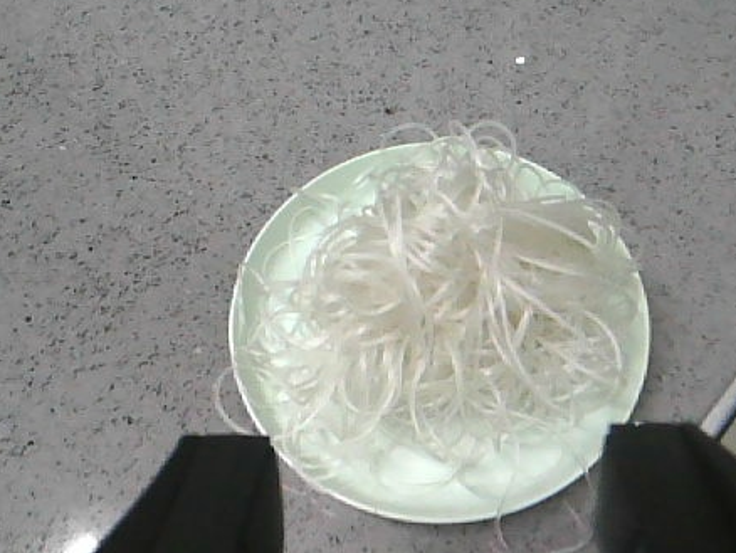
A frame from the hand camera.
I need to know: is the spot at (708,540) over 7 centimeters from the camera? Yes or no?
yes
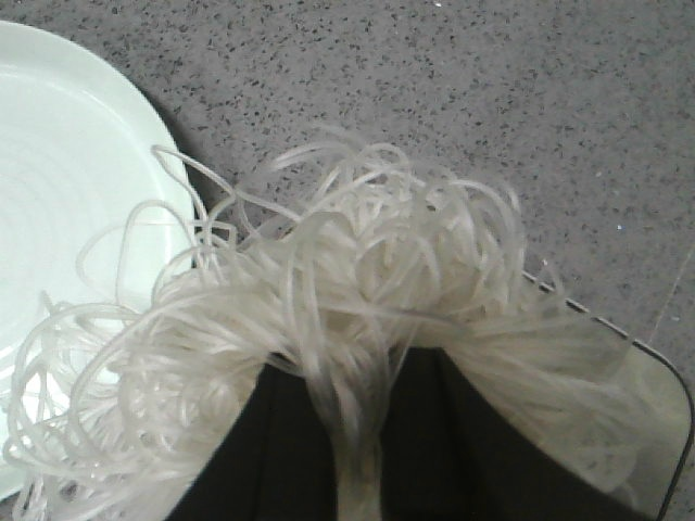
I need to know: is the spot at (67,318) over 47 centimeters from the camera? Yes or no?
no
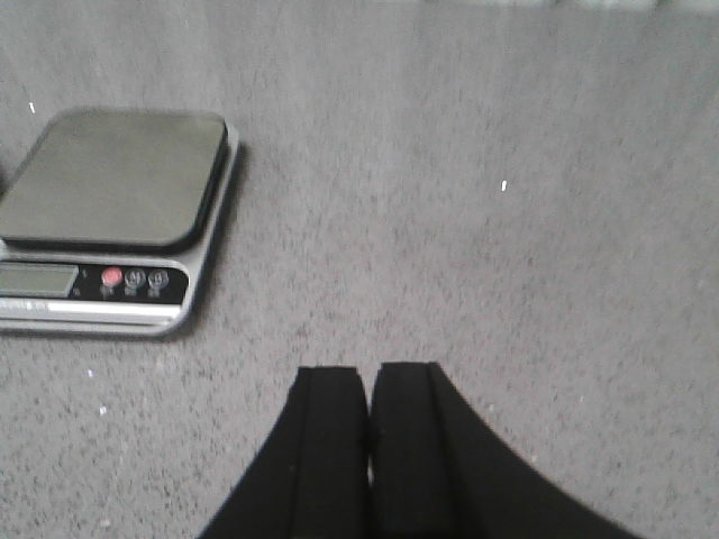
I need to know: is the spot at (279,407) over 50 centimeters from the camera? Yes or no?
no
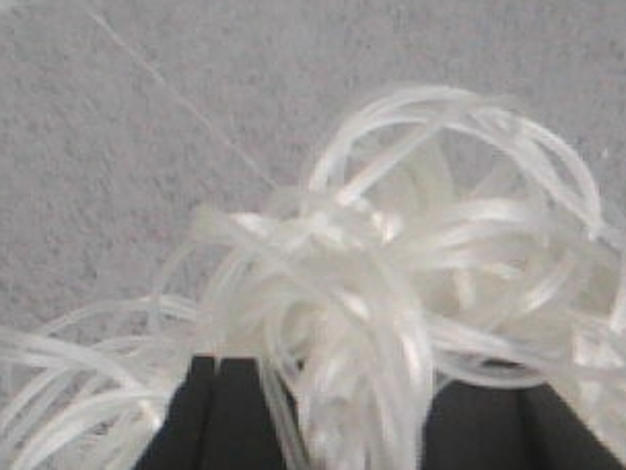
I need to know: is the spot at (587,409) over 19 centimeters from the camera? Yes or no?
no
